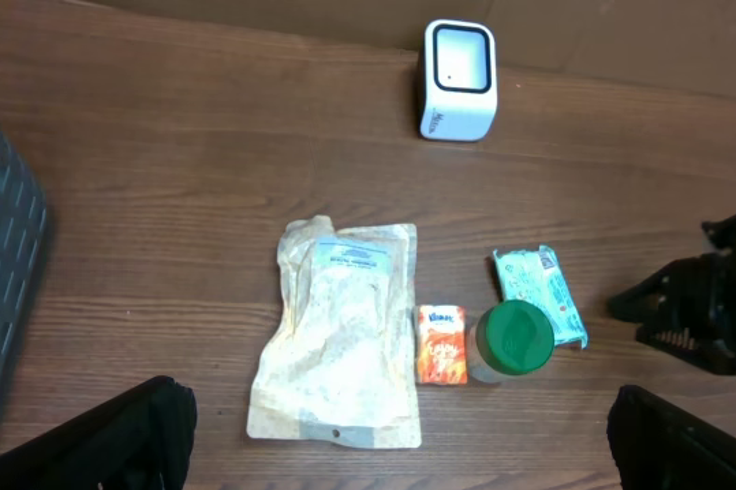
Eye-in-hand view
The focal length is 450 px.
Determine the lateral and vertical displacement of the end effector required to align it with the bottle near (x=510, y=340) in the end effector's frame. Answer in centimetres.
It's 9.9 cm right and 17.5 cm down in the gripper's frame.
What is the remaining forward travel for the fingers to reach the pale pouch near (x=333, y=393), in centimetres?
The pale pouch near (x=333, y=393): 23.2 cm.
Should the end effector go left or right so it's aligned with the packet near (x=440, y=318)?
Right, that's it.
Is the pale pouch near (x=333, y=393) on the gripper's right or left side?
Left for the pale pouch near (x=333, y=393).
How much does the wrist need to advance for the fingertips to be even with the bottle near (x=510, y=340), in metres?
Close to 0.245 m.
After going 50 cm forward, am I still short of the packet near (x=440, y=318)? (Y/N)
N.
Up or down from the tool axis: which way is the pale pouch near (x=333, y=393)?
You'd move down.
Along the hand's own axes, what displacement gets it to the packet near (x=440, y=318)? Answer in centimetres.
Measured from the fingertips in the gripper frame, the packet near (x=440, y=318) lies 4.2 cm right, 18.6 cm down and 29.4 cm forward.
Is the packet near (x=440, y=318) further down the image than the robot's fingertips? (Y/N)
N.
